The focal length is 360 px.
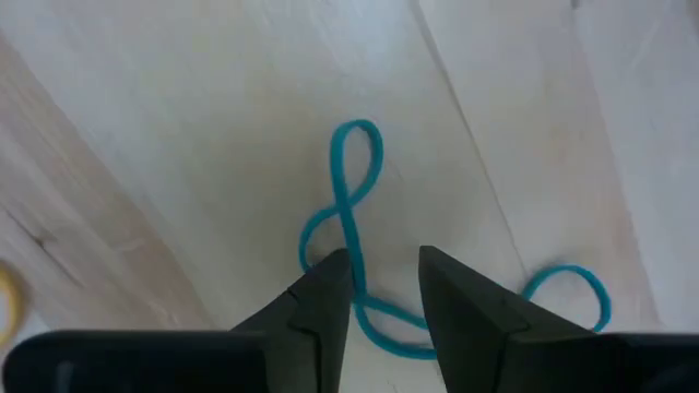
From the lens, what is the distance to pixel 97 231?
0.096 metres

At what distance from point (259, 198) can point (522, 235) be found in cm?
8.6

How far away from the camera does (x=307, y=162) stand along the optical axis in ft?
0.334

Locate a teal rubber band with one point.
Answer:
[348,207]

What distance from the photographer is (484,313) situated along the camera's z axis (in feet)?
0.214

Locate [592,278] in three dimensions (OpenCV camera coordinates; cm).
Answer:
(8.4, 2.8, 12.3)

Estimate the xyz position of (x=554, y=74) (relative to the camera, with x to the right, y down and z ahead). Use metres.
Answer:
(0.063, -0.039, 0.109)

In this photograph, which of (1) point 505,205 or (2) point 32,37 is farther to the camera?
(1) point 505,205

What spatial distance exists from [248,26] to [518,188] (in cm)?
9.4

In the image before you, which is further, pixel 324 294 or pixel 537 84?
pixel 537 84

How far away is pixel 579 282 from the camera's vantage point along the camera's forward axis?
127 mm

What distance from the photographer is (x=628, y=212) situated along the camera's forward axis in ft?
0.408

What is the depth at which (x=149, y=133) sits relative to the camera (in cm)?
9.3

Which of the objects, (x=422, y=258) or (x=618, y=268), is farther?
(x=618, y=268)

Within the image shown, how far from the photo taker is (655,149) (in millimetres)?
121

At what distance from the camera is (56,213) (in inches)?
3.66

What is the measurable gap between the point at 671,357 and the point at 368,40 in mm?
91

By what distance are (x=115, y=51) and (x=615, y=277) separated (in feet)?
0.572
